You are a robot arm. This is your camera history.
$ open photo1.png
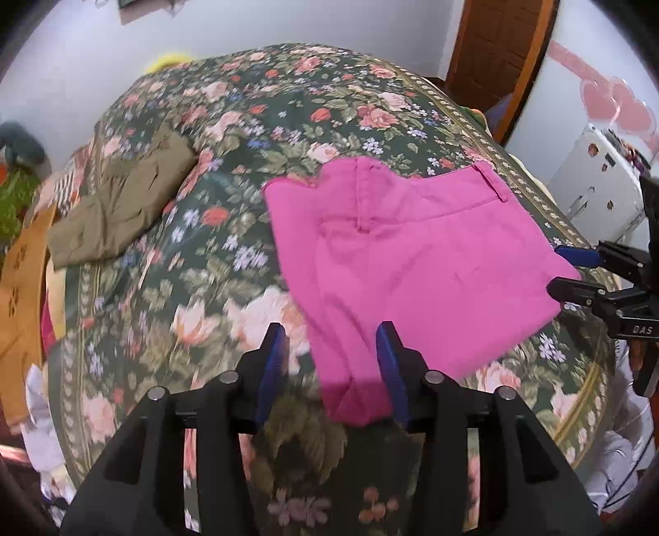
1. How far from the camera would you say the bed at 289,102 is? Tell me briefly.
The camera is 11.5 inches from the bed at 289,102.
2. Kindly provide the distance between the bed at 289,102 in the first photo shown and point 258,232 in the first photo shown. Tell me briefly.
The distance is about 8.7 inches.
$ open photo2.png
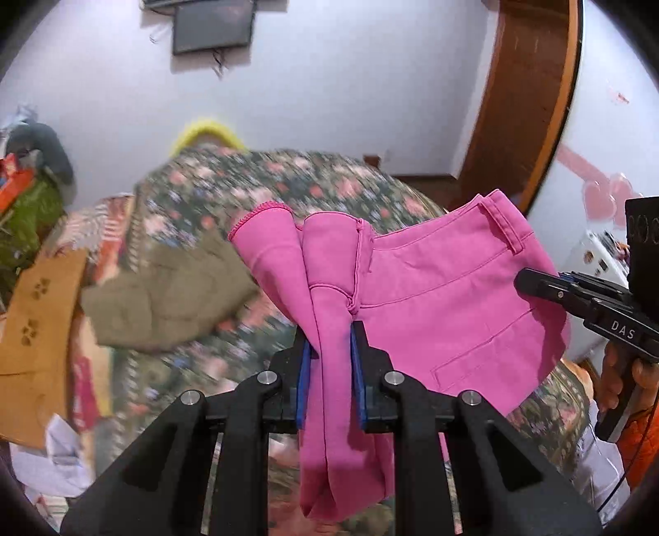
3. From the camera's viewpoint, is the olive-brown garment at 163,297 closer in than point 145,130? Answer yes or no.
Yes.
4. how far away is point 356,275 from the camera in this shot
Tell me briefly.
About 4.9 inches.
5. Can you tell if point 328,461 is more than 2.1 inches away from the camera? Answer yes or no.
Yes.
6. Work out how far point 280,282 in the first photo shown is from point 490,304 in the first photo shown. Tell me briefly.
Approximately 5.3 inches.
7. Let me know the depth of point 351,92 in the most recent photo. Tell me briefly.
It's roughly 51.1 inches from the lens.
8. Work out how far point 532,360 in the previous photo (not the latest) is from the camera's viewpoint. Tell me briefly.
4.9 inches from the camera.
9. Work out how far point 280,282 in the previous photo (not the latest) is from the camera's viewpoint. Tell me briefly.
Approximately 6.2 inches.
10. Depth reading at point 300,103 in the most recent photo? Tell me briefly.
That's 48.4 inches.
